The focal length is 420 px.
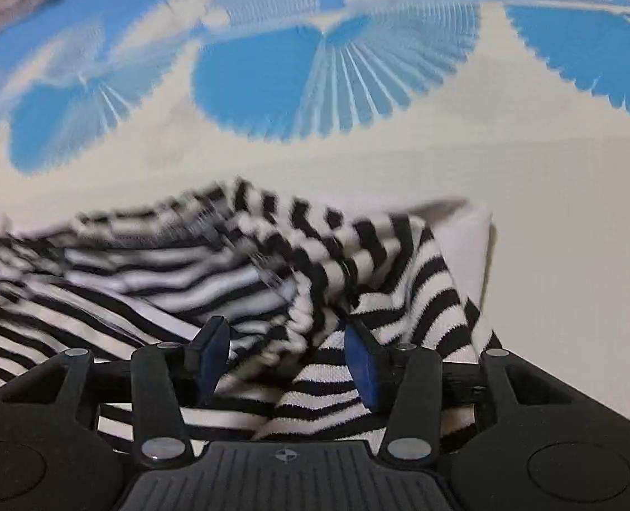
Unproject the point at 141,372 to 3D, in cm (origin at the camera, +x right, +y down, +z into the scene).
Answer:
(-3.7, 2.6, 8.2)

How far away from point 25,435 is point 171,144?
0.998 ft

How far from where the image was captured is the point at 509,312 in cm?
19.7

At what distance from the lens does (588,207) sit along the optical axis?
20.5 cm

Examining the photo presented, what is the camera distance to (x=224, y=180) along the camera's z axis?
0.282 meters

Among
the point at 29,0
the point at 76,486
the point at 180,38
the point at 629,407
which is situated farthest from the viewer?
the point at 29,0

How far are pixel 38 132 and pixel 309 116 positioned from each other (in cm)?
35.1

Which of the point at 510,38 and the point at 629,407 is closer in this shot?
the point at 629,407

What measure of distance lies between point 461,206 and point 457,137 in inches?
2.18

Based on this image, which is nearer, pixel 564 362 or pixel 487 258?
pixel 564 362

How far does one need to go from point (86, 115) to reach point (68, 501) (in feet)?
1.470

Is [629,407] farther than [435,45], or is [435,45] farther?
[435,45]

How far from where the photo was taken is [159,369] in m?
0.084

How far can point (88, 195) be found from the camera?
12.75 inches

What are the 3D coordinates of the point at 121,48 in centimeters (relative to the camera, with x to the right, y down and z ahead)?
(-24.0, -25.8, 43.5)

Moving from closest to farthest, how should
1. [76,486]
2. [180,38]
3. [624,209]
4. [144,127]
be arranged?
[76,486]
[624,209]
[144,127]
[180,38]

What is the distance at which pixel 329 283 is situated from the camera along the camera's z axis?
0.163 m

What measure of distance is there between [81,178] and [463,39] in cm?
35.5

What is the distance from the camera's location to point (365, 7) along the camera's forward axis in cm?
33.5

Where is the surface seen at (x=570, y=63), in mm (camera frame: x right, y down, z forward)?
(196, -141, 249)

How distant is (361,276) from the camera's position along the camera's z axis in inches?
6.52

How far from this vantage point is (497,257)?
0.690 feet

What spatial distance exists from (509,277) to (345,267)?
9.9cm
